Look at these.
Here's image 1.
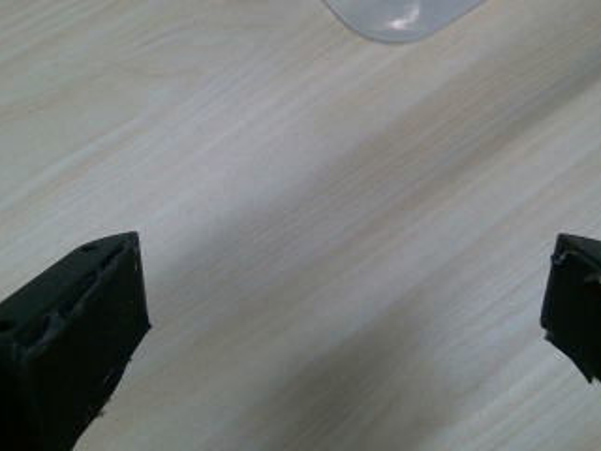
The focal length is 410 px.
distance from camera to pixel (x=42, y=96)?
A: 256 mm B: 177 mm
B
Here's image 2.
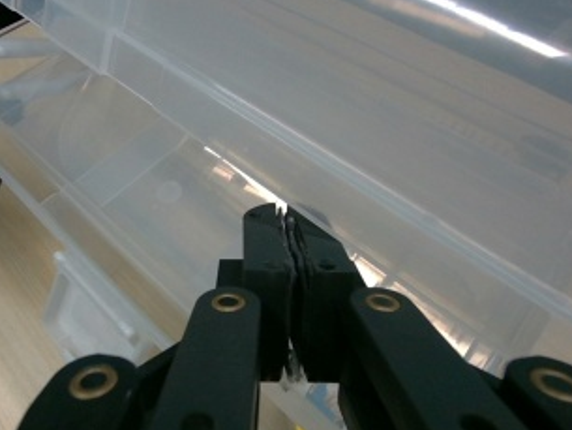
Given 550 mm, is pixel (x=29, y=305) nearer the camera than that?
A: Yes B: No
A
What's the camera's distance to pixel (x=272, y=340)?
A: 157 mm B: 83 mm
B
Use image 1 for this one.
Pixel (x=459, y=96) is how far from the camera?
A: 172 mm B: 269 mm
A
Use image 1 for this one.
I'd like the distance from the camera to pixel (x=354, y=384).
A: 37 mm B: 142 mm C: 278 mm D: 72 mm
B
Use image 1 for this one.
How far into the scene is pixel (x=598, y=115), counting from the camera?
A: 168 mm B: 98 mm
A
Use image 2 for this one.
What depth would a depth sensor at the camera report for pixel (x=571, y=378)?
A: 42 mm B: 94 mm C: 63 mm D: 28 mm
C
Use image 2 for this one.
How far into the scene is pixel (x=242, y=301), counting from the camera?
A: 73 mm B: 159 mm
A
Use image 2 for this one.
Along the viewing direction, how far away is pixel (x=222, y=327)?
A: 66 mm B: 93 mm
A
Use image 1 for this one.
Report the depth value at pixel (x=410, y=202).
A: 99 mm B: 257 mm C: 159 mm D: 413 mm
C
